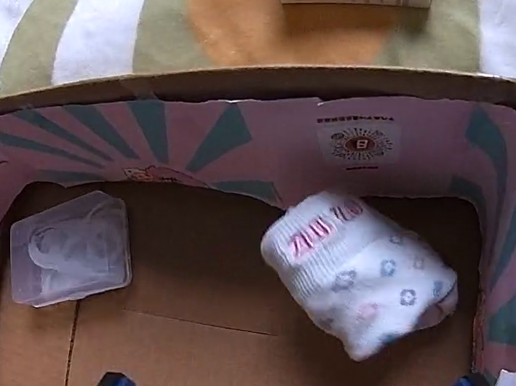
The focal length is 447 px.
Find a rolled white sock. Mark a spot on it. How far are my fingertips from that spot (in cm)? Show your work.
Where the fingertips would meet: pixel (293, 382), depth ≈ 12.9 cm
Rolled white sock: pixel (362, 274), depth ≈ 16.5 cm
Forward = object depth − fingertip depth = 16.5 − 12.9 = 3.6 cm
Right of the fingertips ≈ 2.6 cm
Down from the fingertips ≈ -3.1 cm
Distance = √(forward² + right² + down²) = √(3.6² + 2.6² + (-3.1)²) = 5.4 cm
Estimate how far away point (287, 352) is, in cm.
20.3
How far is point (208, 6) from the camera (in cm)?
23.0
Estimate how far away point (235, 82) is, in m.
0.139
